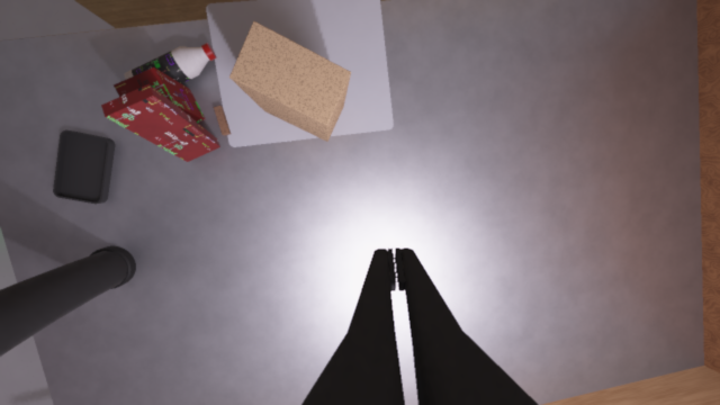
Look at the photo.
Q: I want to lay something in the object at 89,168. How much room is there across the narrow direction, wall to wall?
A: Approximately 0.085 metres.
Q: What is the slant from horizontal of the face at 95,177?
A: Approximately 0 deg.
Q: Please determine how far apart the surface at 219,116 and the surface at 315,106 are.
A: Approximately 0.300 metres.
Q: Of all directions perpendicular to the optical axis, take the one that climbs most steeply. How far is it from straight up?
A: Approximately 82 deg.
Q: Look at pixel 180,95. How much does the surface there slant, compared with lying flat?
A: Approximately 90 deg.
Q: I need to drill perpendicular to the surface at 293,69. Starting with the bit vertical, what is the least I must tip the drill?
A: Approximately 0 deg.
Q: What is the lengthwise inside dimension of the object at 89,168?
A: Approximately 0.131 metres.
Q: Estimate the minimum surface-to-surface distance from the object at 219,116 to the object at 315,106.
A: Approximately 0.082 metres.
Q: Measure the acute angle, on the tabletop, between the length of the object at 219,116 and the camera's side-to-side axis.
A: Approximately 75 deg.
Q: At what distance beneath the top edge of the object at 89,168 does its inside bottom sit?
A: Approximately 0.013 metres.
